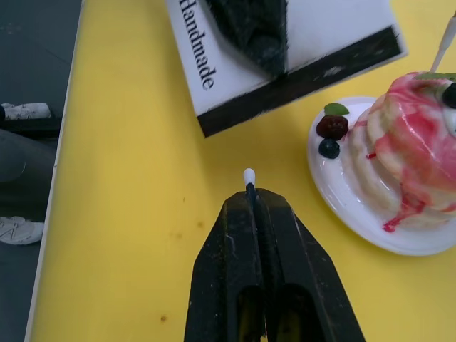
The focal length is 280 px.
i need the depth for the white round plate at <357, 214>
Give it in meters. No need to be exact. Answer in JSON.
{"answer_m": 0.17}
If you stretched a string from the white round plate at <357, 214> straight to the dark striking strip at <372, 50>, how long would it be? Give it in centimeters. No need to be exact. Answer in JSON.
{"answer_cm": 10}
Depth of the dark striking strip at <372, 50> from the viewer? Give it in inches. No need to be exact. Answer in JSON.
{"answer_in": 4}
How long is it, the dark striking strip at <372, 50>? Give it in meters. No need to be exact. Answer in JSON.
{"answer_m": 0.08}
